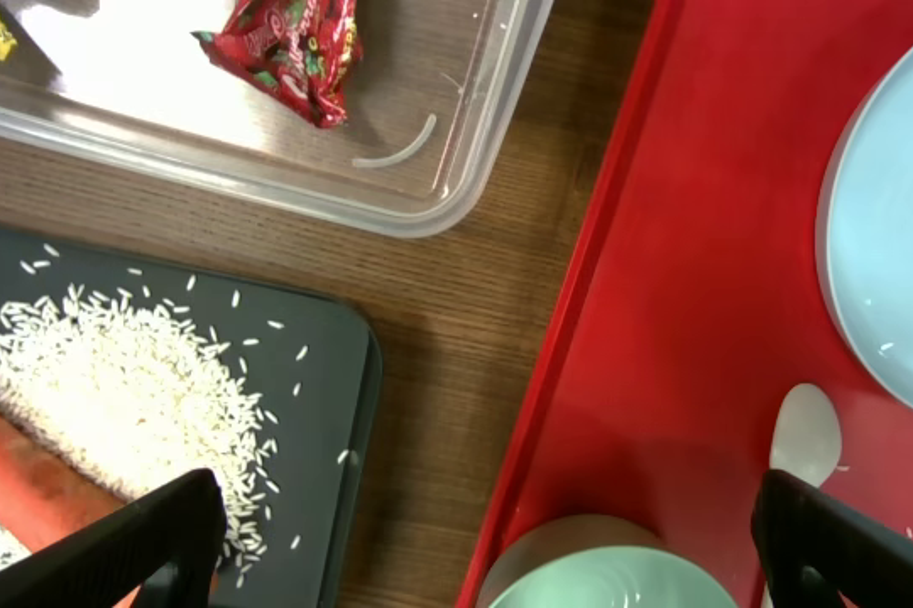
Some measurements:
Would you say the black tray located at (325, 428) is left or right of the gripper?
I'm going with left.
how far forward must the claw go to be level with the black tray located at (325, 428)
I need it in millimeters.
117 millimeters or so.
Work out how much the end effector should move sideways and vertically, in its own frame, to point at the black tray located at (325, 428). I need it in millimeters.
Shift 71 millimeters left and 79 millimeters down.
